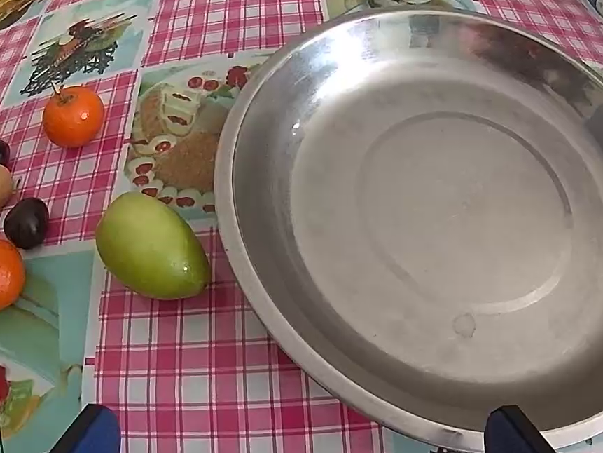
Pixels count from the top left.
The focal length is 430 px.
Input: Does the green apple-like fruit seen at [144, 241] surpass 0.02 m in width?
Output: yes
